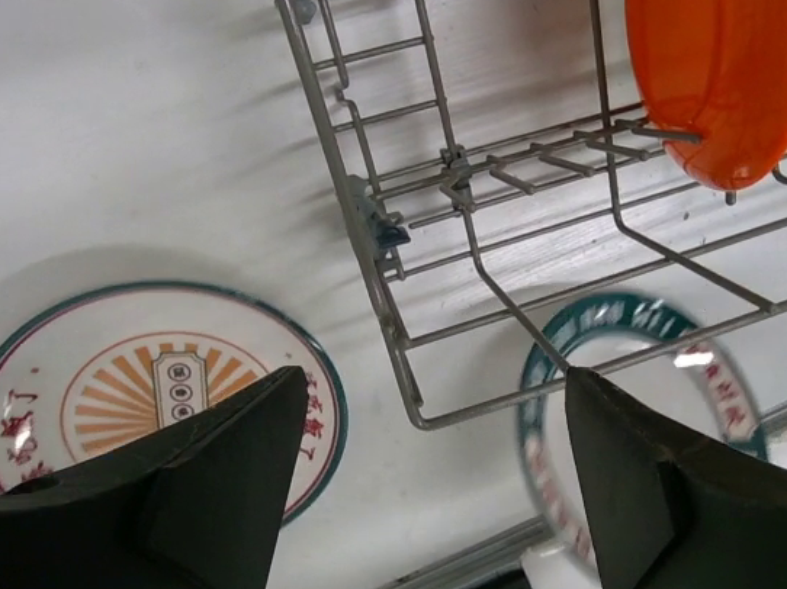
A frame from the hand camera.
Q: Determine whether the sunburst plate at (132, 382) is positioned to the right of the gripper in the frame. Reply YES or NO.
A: NO
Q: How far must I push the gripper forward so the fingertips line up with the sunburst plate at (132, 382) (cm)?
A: 9.4 cm more.
